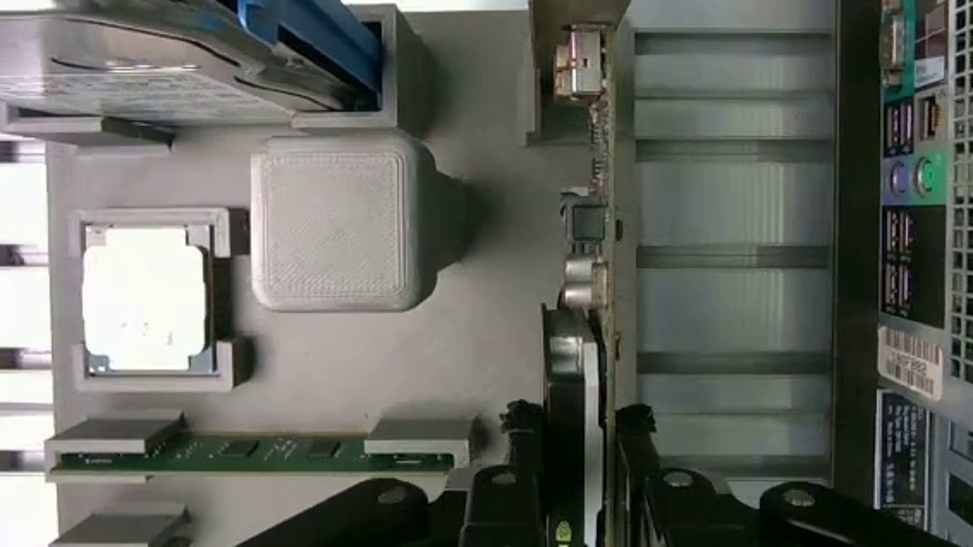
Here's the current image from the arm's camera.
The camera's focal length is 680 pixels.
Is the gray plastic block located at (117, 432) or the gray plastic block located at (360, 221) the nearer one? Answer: the gray plastic block located at (360, 221)
